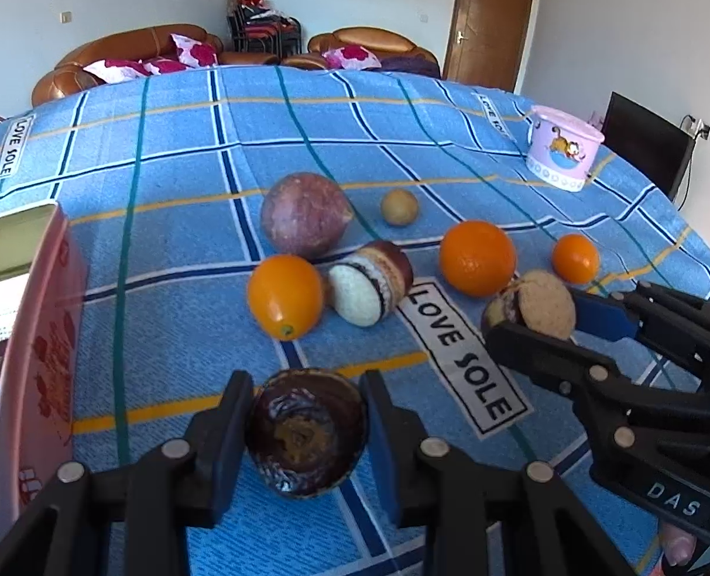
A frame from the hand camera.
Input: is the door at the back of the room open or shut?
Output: the door at the back looks shut.
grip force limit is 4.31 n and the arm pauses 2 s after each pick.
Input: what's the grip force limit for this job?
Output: the grip force limit is 4.31 n.
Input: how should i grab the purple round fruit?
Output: gently, around its sides
Input: Distance, the open pink tin at [41, 324] to the dark brown round cake at [305, 435]?
Output: Roughly 11cm
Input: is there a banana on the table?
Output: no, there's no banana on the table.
